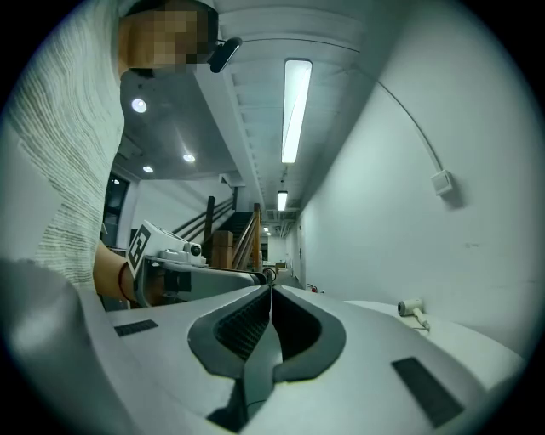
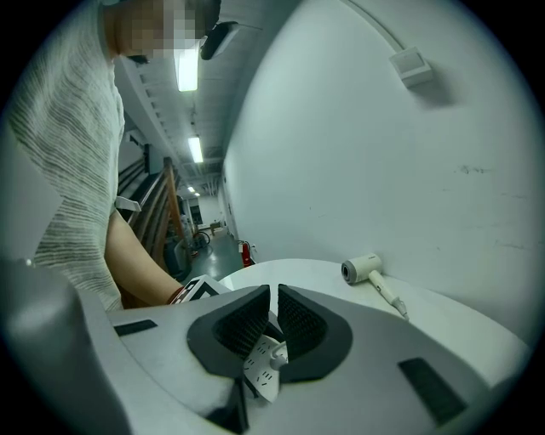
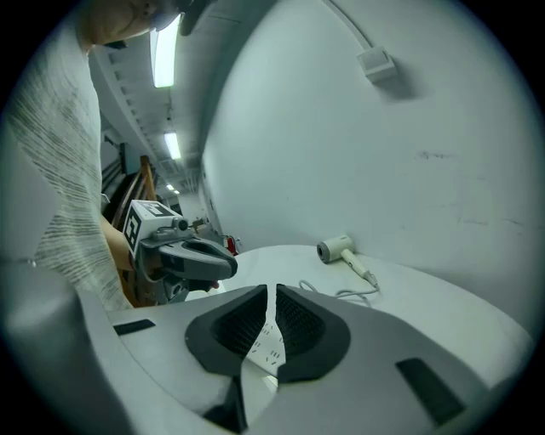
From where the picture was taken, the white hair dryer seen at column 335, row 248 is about 0.40 m away.
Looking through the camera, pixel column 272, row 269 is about 0.46 m away.
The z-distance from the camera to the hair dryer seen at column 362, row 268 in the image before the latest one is 0.32 m.
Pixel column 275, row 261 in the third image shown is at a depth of 0.50 m.
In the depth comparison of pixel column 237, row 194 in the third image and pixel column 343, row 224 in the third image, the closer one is pixel column 343, row 224 in the third image.
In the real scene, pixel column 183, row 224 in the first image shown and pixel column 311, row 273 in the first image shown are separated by 2.90 m, point to point.
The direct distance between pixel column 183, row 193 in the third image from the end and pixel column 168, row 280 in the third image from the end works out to 3.03 m.
